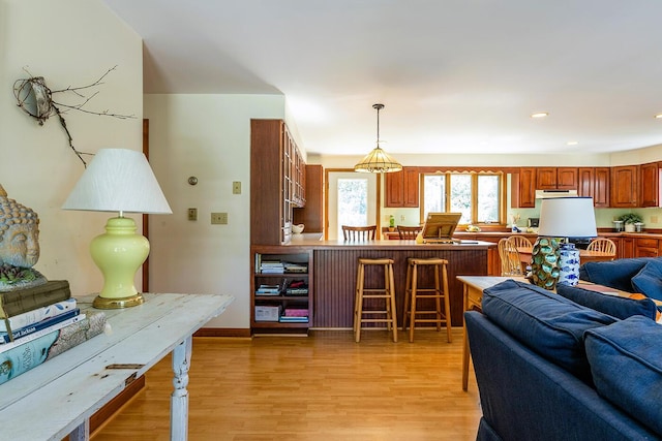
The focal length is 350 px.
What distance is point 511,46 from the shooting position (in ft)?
7.66

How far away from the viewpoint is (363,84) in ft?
9.89

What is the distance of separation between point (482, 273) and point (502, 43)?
2140 mm

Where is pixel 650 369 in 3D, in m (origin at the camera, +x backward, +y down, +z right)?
(-0.70, 0.30, 0.64)

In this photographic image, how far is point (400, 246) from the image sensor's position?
347cm

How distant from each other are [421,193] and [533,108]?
2890 mm

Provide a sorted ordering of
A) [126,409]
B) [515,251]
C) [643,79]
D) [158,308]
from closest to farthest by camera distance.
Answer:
1. [158,308]
2. [126,409]
3. [643,79]
4. [515,251]

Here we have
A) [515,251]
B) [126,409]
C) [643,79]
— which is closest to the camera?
[126,409]

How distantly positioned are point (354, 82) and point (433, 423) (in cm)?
254

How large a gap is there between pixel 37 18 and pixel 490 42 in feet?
7.97

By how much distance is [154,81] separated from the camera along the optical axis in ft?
9.76

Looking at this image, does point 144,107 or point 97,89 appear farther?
point 144,107

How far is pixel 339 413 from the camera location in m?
2.00

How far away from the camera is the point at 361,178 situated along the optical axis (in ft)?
21.5

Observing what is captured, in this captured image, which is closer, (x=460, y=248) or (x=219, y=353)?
(x=219, y=353)

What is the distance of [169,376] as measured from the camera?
2.52 metres

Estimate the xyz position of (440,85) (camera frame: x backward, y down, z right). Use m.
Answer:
(-3.04, -1.17, 0.94)

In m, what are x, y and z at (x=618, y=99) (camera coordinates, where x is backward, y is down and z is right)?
(-3.39, -1.17, 2.77)

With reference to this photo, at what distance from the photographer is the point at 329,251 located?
3.47m

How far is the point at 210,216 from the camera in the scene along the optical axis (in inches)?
130

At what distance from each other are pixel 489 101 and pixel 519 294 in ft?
9.10

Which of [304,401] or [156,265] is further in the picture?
[156,265]

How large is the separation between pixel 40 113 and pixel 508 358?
2.01 meters
